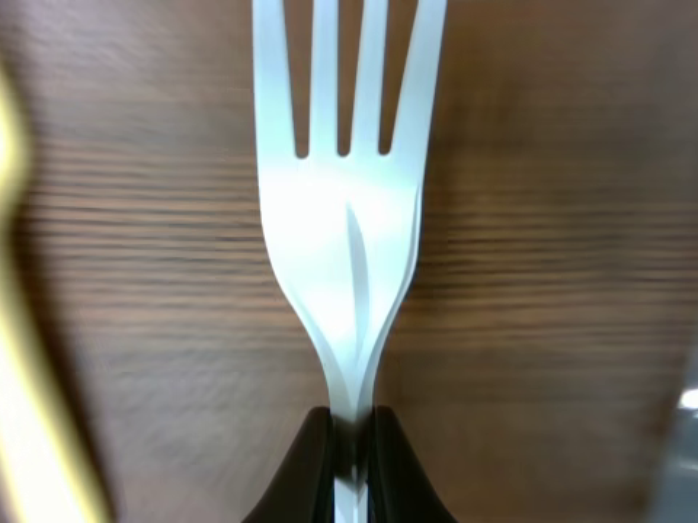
Estimate how far the spot at pixel <687, 472> lies from the spot at pixel <287, 488> in the physical scene. Give it in centimeters. No need to be exact. Don't use digits.
Answer:
Fourteen centimetres.
Estimate how far the spot at pixel <316, 205> lies from the spot at pixel <268, 406> in the physical scene. Give it in centimeters. No need to be exact. Don't use digits.
Answer:
Six centimetres.
Estimate how far the spot at pixel <514, 320> lies from the spot at pixel <692, 368> in the physical scene. Give it in centimeters. No need to be exact. Don't use digits.
Answer:
Five centimetres.
What's the camera's distance to the spot at pixel <514, 320> in centimeters? No need to be exact. Don't use digits.
Answer:
Twelve centimetres.
Compute the depth of the spot at pixel <316, 205> in camera coordinates. Give it in centimeters. No need to be exact. Don't use digits.
Answer:
Ten centimetres.
Tell me which of the spot at pixel <287, 488> and the spot at pixel <607, 496> is more distant from the lens.
Answer:
The spot at pixel <607, 496>.
